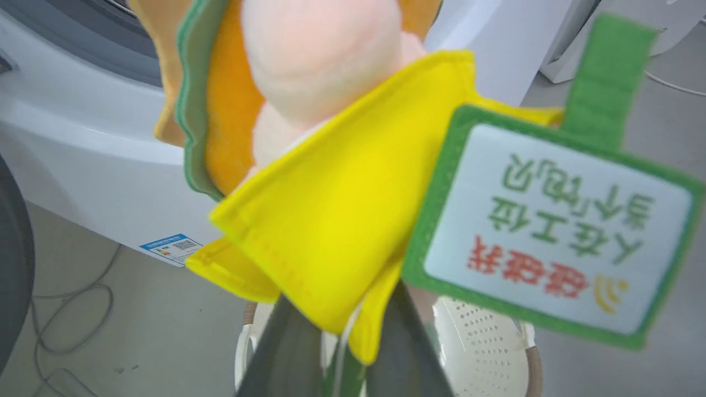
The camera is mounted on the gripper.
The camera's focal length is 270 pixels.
Input: Ranking the spot at pixel column 99, row 40 and the spot at pixel column 110, row 93 by distance from the camera, which comes out farther?
Output: the spot at pixel column 110, row 93
Input: The spot at pixel column 143, row 52 vs the spot at pixel column 568, row 354, which is nearer the lens?
Output: the spot at pixel column 143, row 52
Input: distance from camera to the spot at pixel column 52, row 323 (cm)?
Output: 50 cm
